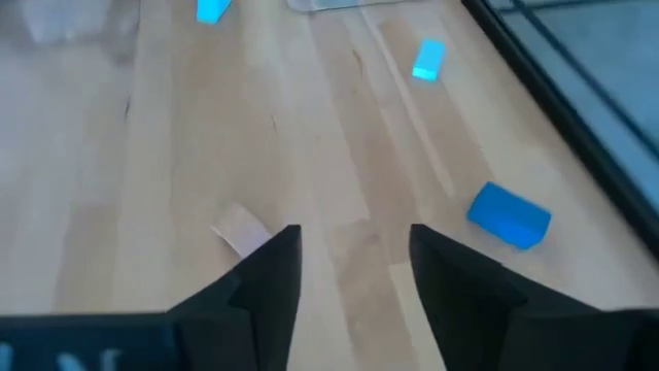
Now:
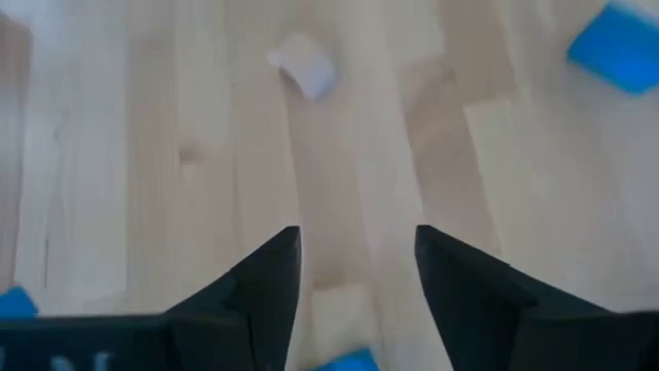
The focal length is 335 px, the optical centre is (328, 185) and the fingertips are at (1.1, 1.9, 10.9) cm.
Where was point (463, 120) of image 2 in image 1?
[388, 276]
